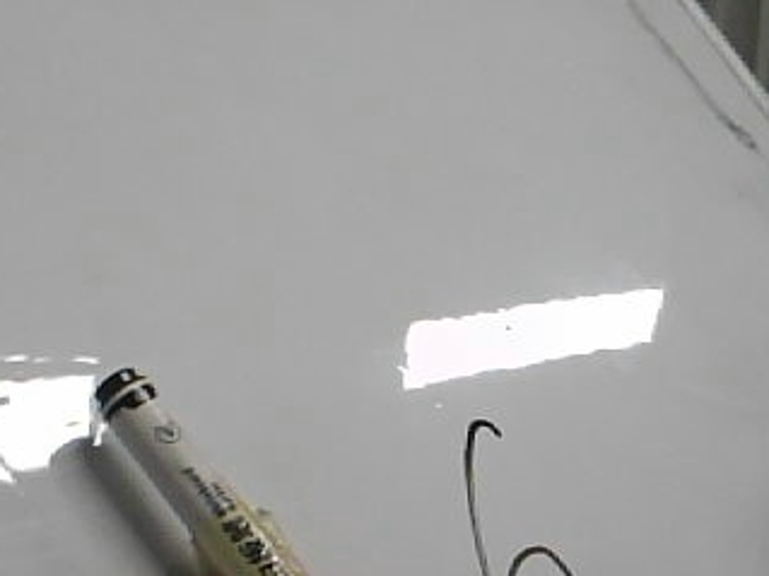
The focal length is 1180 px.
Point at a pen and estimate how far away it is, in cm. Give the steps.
Pixel: (242, 550)
Endpoints: (189, 527), (235, 491)
Size in the image = √((235 - 189)² + (527 - 491)²) = 58 px
Physical size ≈ 1.5 cm
Distance from the camera = focal length × physical size / size in the image = 1180 × 1.5 / 58 = 30.5 cm
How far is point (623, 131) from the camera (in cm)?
60.4
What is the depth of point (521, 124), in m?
0.554
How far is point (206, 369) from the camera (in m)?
0.367
